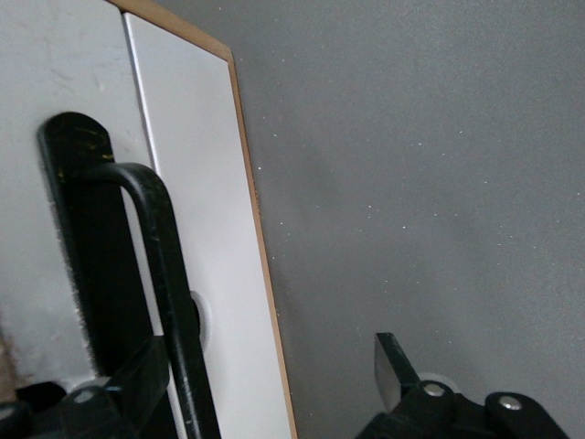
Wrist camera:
| the black bar handle seen at <170, 273> camera range (cm) | 12.8 |
| which nearer the spot at pixel <204, 38> vs the spot at pixel <409, 336> | spot at pixel <204, 38> |
| the spot at pixel <138, 392> camera distance (cm) | 12.3 |
| straight-line distance the black bar handle seen at <170, 273> to the spot at pixel <138, 392> (cm) | 4.2 |
| the spot at pixel <26, 121> distance from viewpoint (cm) | 11.6 |
| the spot at pixel <319, 363> depth estimate (cm) | 30.3 |
| distance the spot at pixel <26, 121> to the spot at pixel <478, 184> (cm) | 24.8 |
